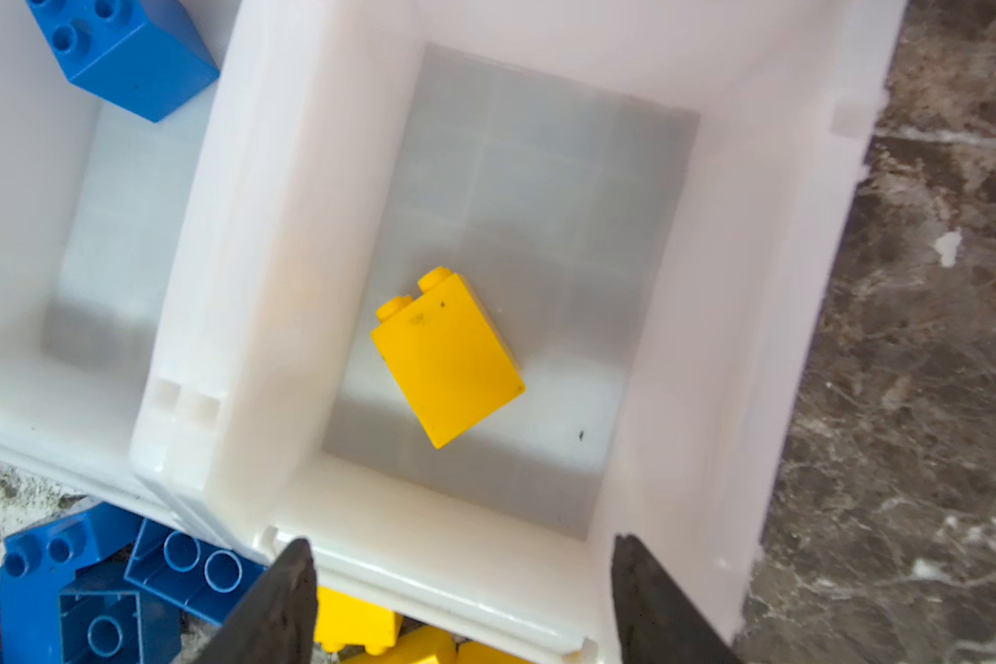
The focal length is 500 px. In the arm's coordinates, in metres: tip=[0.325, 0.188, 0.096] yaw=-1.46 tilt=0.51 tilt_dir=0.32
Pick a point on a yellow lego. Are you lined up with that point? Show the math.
Yellow lego: pixel (447, 357)
Going straight down, the gripper lands at: (483, 441)
Offset right in the image ≈ -0.009 m
Offset up in the image ≈ 0.031 m
Image right, in the arm's axes = (cos(yaw), sin(yaw)) = (cos(-1.46), sin(-1.46)) = (0.111, -0.994)
Image up, in the arm's axes = (-sin(yaw), cos(yaw)) = (0.994, 0.111)
Move = offset right · image right + offset up · image up = -0.009 · (0.111, -0.994) + 0.031 · (0.994, 0.111) = (0.030, 0.012) m
Goal = tip + move = (0.325, 0.188) + (0.030, 0.012) = (0.355, 0.200) m
Length of the move = √(0.030² + 0.012²) = 0.032 m
Lined up (within 0.02 m)? 0.032 ≥ 0.02, so no
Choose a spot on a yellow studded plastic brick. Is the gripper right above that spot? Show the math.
Yellow studded plastic brick: pixel (354, 621)
Going straight down, the gripper lands at: (483, 441)
Offset right in the image ≈ -0.043 m
Offset up in the image ≈ -0.056 m
Image right, in the arm's axes = (cos(yaw), sin(yaw)) = (cos(-1.46), sin(-1.46)) = (0.111, -0.994)
Image up, in the arm's axes = (-sin(yaw), cos(yaw)) = (0.994, 0.111)
Move = offset right · image right + offset up · image up = -0.043 · (0.111, -0.994) + (-0.056) · (0.994, 0.111) = (-0.060, 0.037) m
Goal = tip + move = (0.325, 0.188) + (-0.060, 0.037) = (0.265, 0.225) m
Length of the move = √((-0.060)² + 0.037²) = 0.070 m
Lined up (within 0.02 m)? 0.070 ≥ 0.02, so no
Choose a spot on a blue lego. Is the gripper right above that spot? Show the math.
Blue lego: pixel (122, 37)
Going straight down, the gripper lands at: (483, 441)
Offset right in the image ≈ -0.106 m
Offset up in the image ≈ 0.122 m
Image right, in the arm's axes = (cos(yaw), sin(yaw)) = (cos(-1.46), sin(-1.46)) = (0.111, -0.994)
Image up, in the arm's axes = (-sin(yaw), cos(yaw)) = (0.994, 0.111)
Move = offset right · image right + offset up · image up = -0.106 · (0.111, -0.994) + 0.122 · (0.994, 0.111) = (0.110, 0.119) m
Goal = tip + move = (0.325, 0.188) + (0.110, 0.119) = (0.435, 0.307) m
Length of the move = √(0.110² + 0.119²) = 0.162 m
Lined up (within 0.02 m)? 0.162 ≥ 0.02, so no
